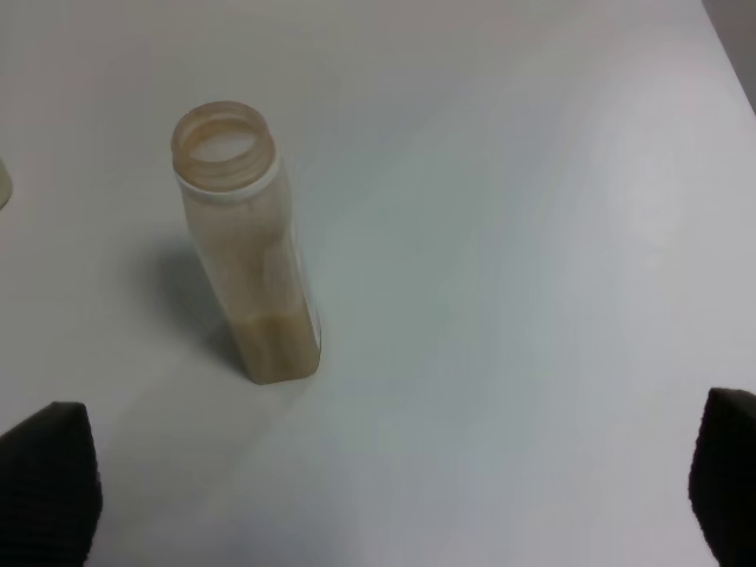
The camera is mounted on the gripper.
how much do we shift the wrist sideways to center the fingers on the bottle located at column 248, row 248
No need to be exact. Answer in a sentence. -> The left/right gap between the gripper fingers and the bottle located at column 248, row 248 measures 2 inches left.
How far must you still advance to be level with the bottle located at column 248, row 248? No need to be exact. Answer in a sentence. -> The bottle located at column 248, row 248 lies ahead of the gripper tips, along the gripper axis, by 7 inches.
